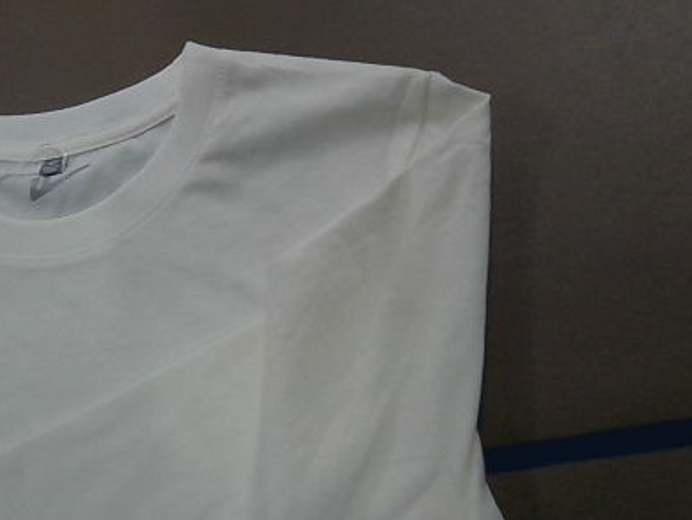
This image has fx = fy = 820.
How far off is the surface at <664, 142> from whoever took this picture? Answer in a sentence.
The z-distance from the camera to the surface at <664, 142> is 34.8 centimeters.
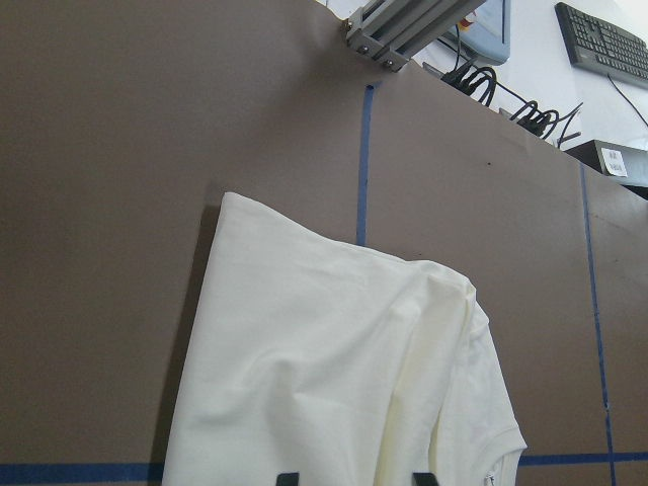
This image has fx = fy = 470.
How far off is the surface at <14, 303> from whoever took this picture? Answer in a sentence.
The z-distance from the camera to the surface at <14, 303> is 26.0 centimeters.
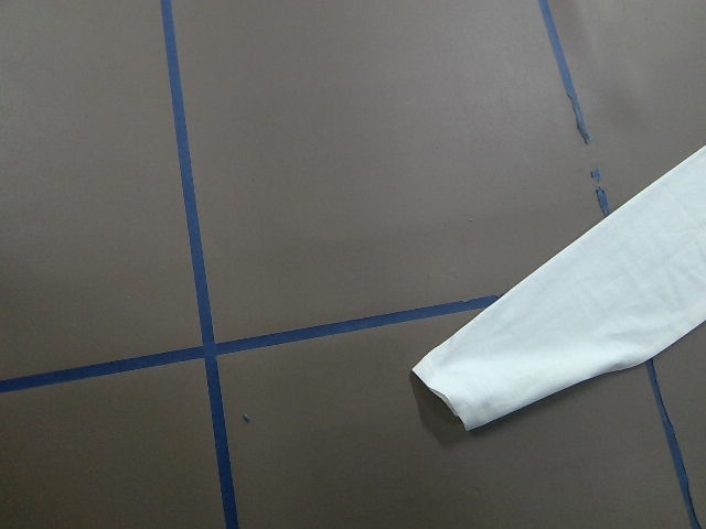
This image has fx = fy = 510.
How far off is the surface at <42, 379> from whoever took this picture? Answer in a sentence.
The z-distance from the camera to the surface at <42, 379> is 41.6 centimeters.
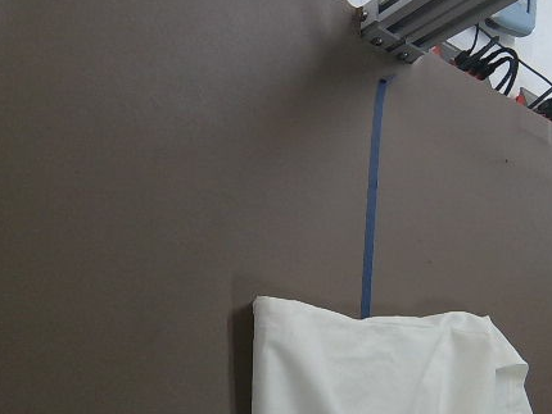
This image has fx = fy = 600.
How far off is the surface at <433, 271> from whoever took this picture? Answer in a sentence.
The z-distance from the camera to the surface at <433, 271> is 53.5 centimeters.
